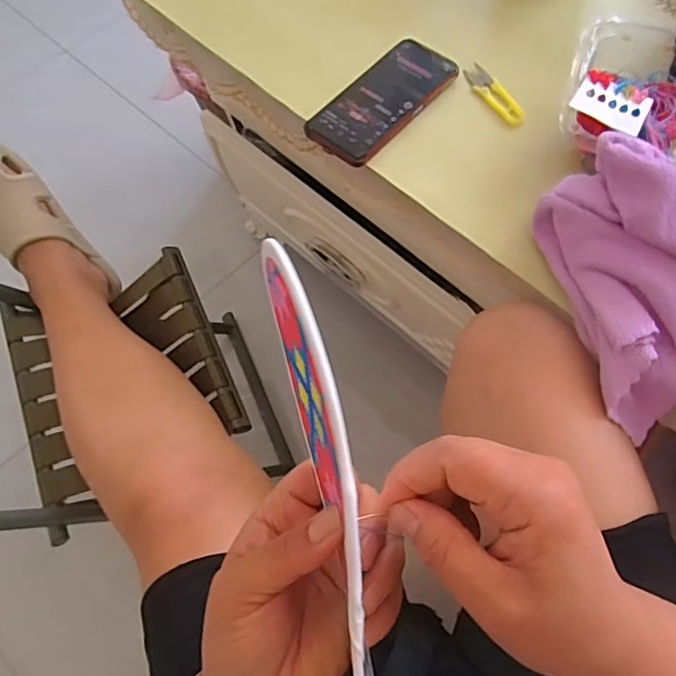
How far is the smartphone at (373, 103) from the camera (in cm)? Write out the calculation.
Edges: (327, 152), (435, 51)
Actual span parallel to the image plane ≈ 15.1 cm
Span in the image = sqrt((435 - 327)^2 + (152 - 51)^2) = 148 px
Focal length ≈ 540 px
Distance from the camera = focal length * actual span / span in the image = 540 * 15.1 / 148 = 55.1 cm
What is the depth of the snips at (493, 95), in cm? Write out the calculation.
Edges: (466, 67), (522, 124)
Actual span parallel to the image plane ≈ 8.3 cm
Span in the image = sqrt((522 - 466)^2 + (124 - 67)^2) = 80 px
Distance from the camera = focal length * actual span / span in the image = 540 * 8.3 / 80 = 56.0 cm
